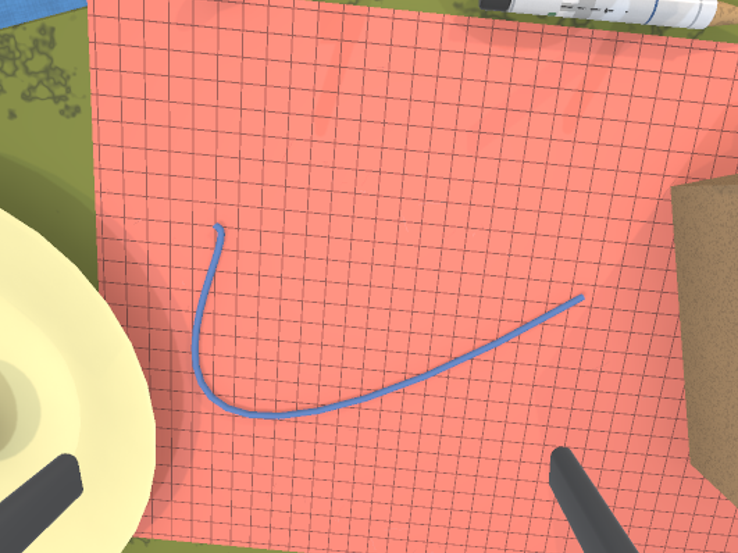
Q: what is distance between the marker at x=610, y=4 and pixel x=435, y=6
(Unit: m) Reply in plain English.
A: Around 0.077 meters.
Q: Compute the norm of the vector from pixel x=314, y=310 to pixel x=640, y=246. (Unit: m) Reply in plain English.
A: Estimated: 0.173 meters.
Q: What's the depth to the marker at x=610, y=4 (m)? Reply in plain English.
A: 0.188 meters from the camera.
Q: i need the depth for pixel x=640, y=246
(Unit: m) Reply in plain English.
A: It's about 0.217 meters away.
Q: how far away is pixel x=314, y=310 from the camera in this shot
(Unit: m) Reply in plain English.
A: Estimated at 0.237 meters.
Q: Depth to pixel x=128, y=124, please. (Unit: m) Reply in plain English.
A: It's 0.226 meters away.
